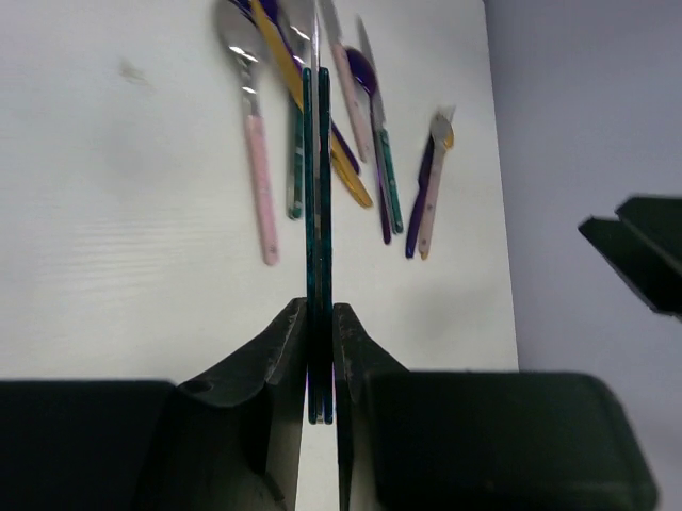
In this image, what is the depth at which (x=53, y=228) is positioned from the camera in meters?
0.224

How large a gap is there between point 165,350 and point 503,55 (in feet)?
2.461

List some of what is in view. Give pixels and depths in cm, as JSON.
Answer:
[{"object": "teal-handled fork", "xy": [317, 192], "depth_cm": 12.8}]

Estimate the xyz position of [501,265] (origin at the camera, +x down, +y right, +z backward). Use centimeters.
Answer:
(0.6, 27.4, -69.3)

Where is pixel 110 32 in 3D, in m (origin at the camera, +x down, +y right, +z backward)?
(-0.140, -0.138, -0.250)

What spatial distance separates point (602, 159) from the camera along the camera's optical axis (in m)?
0.654

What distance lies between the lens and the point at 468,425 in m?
0.031

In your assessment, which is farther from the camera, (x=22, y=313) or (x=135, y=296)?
(x=135, y=296)

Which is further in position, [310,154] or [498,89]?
[498,89]

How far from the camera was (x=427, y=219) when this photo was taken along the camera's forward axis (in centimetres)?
50.9

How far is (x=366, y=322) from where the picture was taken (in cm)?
42.0

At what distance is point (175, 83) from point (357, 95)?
19.8 cm

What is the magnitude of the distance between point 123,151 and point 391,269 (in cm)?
28.9

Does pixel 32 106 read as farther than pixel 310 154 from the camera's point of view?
Yes

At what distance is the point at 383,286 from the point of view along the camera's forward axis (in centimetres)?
44.3

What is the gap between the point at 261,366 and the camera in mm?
86

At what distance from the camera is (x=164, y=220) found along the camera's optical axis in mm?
270

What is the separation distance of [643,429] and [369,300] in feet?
1.862
